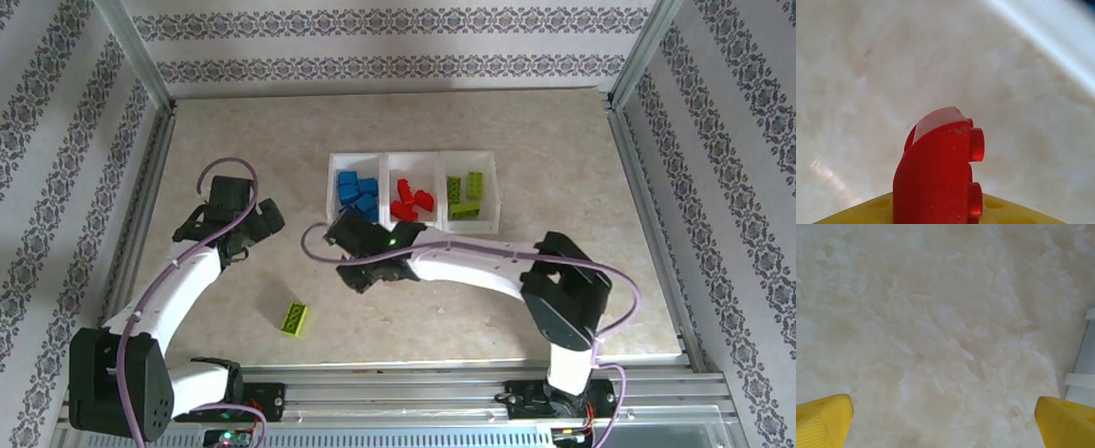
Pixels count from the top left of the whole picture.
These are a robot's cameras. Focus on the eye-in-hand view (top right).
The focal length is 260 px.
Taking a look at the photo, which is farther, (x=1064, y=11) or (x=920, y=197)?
(x=1064, y=11)

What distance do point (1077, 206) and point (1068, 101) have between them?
0.07 metres

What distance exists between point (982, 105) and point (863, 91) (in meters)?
0.08

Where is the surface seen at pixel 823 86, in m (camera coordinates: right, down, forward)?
(-0.087, -0.018, 0.177)

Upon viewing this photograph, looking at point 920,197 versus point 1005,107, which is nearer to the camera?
point 920,197

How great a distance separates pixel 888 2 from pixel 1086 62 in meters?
0.13

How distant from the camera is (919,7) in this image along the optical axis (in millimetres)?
179

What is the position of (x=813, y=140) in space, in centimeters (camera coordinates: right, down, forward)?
(-9.4, 2.0, 17.5)

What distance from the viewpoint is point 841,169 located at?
174 mm

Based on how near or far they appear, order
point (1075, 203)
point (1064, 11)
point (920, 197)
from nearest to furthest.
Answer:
point (920, 197) → point (1064, 11) → point (1075, 203)

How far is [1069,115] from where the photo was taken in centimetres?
17.6

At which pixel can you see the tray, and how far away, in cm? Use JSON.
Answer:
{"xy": [1060, 42], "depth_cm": 14.3}

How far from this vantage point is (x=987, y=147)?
17.5 cm

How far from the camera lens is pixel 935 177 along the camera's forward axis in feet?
0.21

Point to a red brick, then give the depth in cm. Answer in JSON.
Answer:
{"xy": [934, 165], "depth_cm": 6.4}

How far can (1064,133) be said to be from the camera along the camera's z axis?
176 mm

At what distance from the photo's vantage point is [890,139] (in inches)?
6.90

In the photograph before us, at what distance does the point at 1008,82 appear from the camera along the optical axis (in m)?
0.18

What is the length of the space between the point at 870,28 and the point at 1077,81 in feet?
0.49
